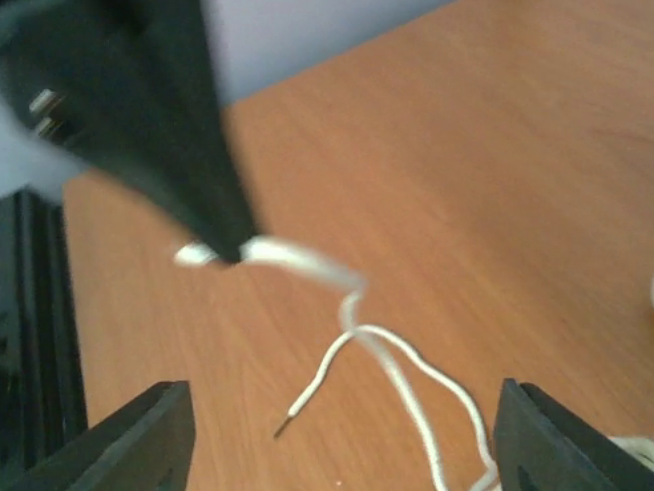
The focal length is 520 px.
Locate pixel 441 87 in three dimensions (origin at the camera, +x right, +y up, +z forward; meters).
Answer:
(0.125, 0.173, 0.558)

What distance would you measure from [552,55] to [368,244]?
1.013ft

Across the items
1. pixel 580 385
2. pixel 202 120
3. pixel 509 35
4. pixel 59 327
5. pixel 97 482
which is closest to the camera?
pixel 97 482

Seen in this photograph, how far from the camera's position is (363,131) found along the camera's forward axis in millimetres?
545

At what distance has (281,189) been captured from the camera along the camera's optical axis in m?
0.52

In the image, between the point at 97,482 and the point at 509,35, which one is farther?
the point at 509,35

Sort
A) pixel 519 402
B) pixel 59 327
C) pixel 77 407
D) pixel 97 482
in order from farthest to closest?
pixel 59 327 > pixel 77 407 > pixel 519 402 > pixel 97 482

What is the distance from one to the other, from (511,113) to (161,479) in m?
0.50

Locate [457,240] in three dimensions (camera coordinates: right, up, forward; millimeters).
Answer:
(107, 5, 424)

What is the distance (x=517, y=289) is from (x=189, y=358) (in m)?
0.26

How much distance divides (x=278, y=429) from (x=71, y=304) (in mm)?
263

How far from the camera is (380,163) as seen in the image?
0.51 meters

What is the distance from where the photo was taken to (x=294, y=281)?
0.44 meters

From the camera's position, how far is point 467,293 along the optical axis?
0.39 metres

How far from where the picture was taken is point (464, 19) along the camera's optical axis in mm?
637

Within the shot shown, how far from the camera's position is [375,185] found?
0.49 metres

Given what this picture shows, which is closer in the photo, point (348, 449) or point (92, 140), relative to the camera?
point (92, 140)

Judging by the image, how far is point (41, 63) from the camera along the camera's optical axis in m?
0.11

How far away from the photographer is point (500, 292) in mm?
384

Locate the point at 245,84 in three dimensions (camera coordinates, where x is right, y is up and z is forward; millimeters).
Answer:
(-108, 214, 685)

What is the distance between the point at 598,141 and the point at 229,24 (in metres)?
0.44

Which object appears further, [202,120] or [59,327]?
[59,327]

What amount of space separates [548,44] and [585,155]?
18.5 cm
